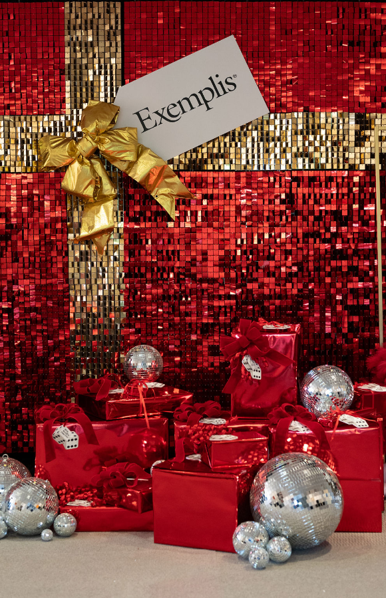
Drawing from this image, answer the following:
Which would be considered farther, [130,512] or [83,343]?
[83,343]

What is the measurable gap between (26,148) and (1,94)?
238mm

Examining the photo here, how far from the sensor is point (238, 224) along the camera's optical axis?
226 centimetres

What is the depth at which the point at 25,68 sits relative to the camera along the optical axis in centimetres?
223

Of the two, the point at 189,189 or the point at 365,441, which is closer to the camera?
the point at 365,441

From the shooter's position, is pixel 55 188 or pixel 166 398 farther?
pixel 55 188

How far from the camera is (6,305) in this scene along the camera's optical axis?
2264 mm

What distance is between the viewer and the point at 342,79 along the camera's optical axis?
2.24m

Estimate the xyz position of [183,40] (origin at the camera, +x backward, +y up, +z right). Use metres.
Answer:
(-2.21, 1.00, -0.04)

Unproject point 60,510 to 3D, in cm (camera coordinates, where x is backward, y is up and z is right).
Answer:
(-166, -62, -39)

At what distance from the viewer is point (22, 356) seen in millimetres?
2264

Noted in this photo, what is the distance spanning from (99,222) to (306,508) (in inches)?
51.4

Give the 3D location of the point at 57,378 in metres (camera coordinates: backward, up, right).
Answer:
(-2.26, -0.32, -0.54)

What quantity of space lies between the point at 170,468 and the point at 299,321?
0.93 metres

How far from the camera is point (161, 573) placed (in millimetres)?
1398

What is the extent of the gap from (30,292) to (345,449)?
133 centimetres

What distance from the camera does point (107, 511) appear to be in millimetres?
1645

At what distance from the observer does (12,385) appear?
7.43 feet

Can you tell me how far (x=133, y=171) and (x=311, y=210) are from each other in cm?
71

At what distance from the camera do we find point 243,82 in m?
2.21

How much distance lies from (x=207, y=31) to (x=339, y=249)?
3.26 ft
